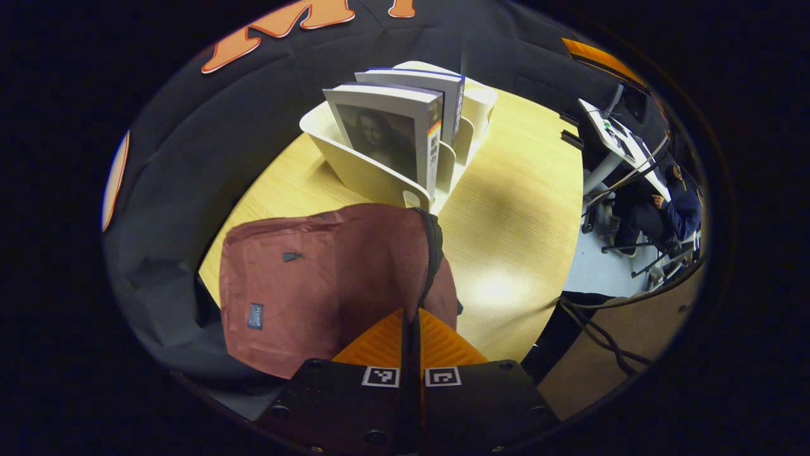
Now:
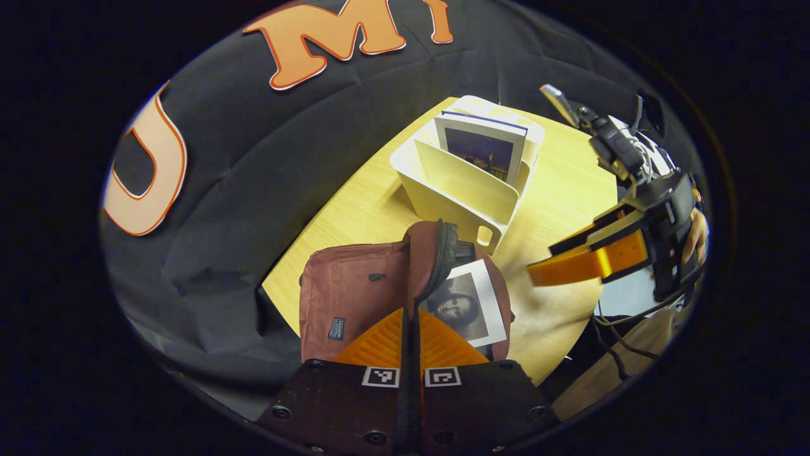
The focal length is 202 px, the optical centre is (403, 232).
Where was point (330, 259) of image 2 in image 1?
[244, 237]
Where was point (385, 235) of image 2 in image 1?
[308, 209]
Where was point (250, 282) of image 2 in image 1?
[187, 270]
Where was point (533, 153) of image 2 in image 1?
[480, 115]
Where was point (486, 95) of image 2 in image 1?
[441, 65]
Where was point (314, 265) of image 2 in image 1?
[231, 244]
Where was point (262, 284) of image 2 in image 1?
[198, 272]
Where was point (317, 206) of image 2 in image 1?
[245, 183]
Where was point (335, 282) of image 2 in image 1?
[250, 263]
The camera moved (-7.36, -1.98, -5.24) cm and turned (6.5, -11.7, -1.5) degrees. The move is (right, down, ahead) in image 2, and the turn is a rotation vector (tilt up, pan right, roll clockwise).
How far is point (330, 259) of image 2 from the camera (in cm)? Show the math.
Match in image 1: (244, 237)
Lens distortion: too large to triangulate
Depth by eye ~ 35.9 cm
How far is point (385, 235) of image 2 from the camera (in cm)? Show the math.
Match in image 1: (308, 209)
Lens distortion: too large to triangulate
Depth by eye ~ 48.4 cm
